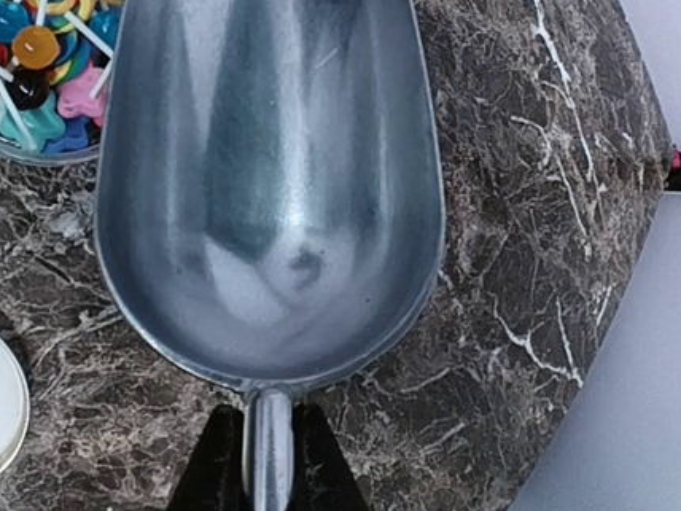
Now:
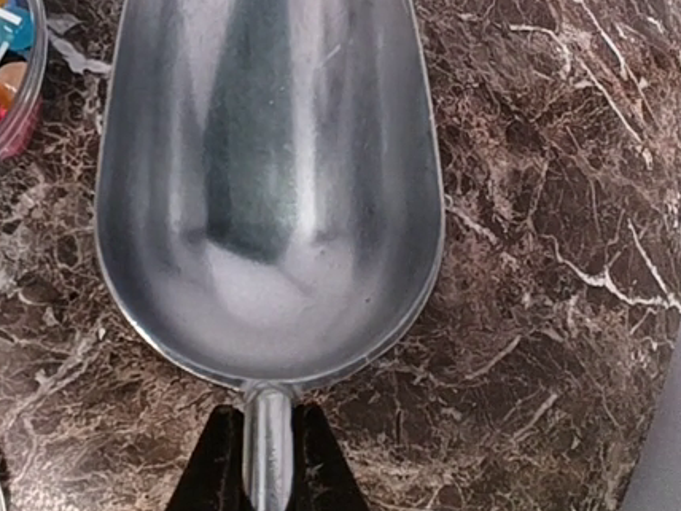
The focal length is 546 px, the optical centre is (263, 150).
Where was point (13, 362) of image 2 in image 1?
[64, 299]
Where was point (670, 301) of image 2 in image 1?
[573, 374]
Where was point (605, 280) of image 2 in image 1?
[525, 342]
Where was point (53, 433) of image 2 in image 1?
[80, 365]
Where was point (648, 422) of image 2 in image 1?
[529, 470]
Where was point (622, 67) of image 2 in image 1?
[589, 171]
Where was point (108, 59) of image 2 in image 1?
hidden
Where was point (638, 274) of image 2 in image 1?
[553, 344]
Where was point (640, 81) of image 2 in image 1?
[600, 186]
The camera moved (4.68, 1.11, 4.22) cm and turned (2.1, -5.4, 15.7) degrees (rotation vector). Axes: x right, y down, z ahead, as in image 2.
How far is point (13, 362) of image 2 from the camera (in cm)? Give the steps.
In image 1: (64, 299)
Lens distortion: too large to triangulate
Depth by eye ≈ 16.8 cm
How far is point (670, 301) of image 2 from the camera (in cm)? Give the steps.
In image 1: (573, 374)
Lens distortion: too large to triangulate
Depth by eye ≈ 31.8 cm
